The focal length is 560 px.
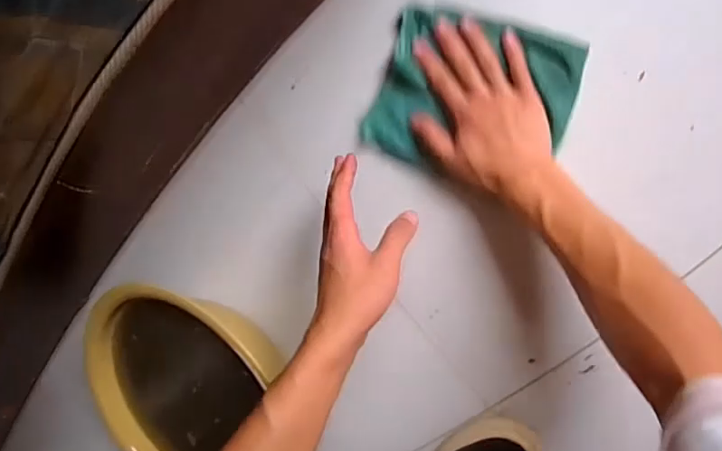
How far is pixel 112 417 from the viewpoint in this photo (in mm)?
714

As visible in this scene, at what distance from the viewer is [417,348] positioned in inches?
24.07

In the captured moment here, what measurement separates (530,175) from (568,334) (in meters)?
0.18

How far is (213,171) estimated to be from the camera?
654 millimetres

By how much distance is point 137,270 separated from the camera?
2.429 feet

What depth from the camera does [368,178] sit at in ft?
1.93

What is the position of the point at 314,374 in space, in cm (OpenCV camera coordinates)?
(-3.6, 11.0, 40.1)

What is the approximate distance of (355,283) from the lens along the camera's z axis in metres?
0.42

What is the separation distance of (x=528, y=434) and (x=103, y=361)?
55.2cm

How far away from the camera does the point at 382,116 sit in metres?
0.56

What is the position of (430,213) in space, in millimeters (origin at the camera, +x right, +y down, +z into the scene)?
(71, -12, 569)

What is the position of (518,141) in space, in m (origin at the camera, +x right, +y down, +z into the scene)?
(0.139, -0.074, 0.474)

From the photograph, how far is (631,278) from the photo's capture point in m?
0.37

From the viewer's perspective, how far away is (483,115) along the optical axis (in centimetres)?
49.5

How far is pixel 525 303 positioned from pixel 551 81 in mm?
225
